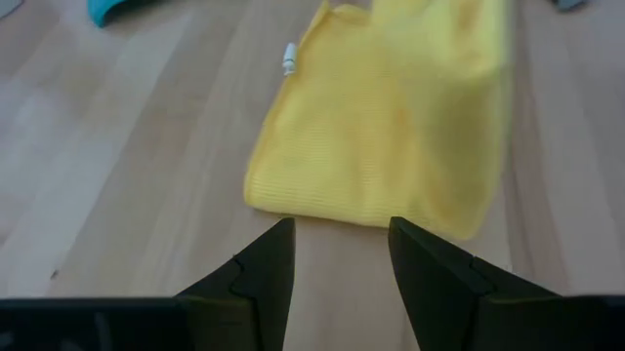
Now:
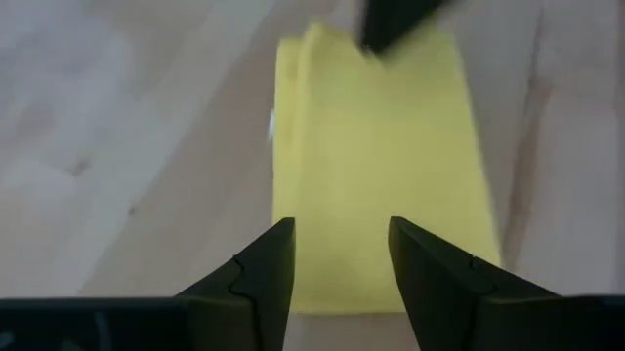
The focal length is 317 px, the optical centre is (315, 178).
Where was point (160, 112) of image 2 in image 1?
[74, 171]
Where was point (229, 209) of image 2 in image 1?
[148, 251]
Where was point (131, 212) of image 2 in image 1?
[52, 275]
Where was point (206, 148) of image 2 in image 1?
[122, 197]
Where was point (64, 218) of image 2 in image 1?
out of view
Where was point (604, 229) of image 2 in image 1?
[492, 192]
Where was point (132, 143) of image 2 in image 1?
[49, 207]
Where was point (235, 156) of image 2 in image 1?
[150, 198]
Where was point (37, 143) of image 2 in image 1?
out of view
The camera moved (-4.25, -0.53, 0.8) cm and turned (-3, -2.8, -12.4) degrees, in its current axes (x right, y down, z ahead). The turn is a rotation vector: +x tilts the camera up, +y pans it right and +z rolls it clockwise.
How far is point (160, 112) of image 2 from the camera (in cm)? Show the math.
In image 1: (74, 171)
Lens distortion: small
Corrected for the turn = (74, 171) rotated by (3, 2.8, 12.4) degrees = (105, 106)
Disparity in x = 105 - 160 = -55 px
Pixels from centre = 105 - 315 = -210 px
Depth = (focal length * move right - pixels from centre * move ahead) / disparity = (317 * (-4.25) - (-210) * 0.8) / (-55) = (-1347.25 - (-168)) / (-55) = -1179.25 / (-55) = 21.4 cm
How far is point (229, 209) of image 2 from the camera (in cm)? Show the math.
In image 1: (148, 251)
Lens distortion: small
Corrected for the turn = (148, 251) rotated by (3, 2.8, 12.4) degrees = (159, 198)
Disparity in x = 159 - 229 = -70 px
Pixels from centre = 159 - 315 = -156 px
Depth = (focal length * move right - pixels from centre * move ahead) / disparity = (317 * (-4.25) - (-156) * 0.8) / (-70) = (-1347.25 - (-124.8)) / (-70) = -1222.45 / (-70) = 17.5 cm
